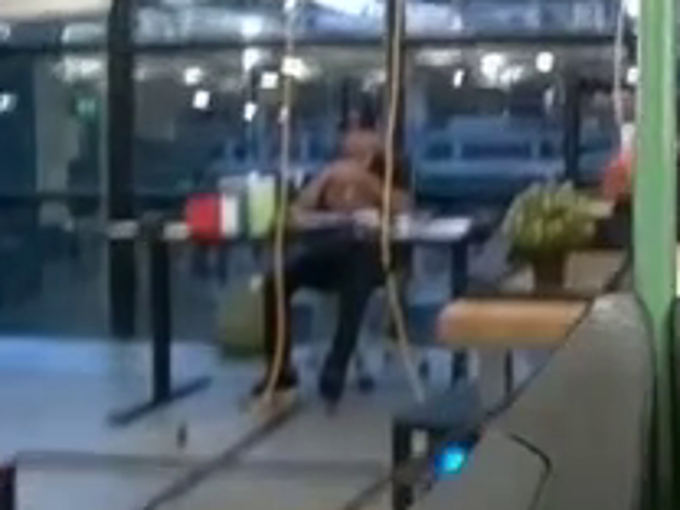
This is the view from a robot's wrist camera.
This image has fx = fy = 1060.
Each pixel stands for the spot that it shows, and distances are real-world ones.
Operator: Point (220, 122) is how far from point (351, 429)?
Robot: Roughly 1.66 meters.
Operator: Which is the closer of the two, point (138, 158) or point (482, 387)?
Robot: Point (482, 387).
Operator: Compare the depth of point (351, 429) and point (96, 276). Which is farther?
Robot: Point (96, 276).
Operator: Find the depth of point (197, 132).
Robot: Roughly 5.15 meters.
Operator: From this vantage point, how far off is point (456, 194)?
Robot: Roughly 4.75 meters.
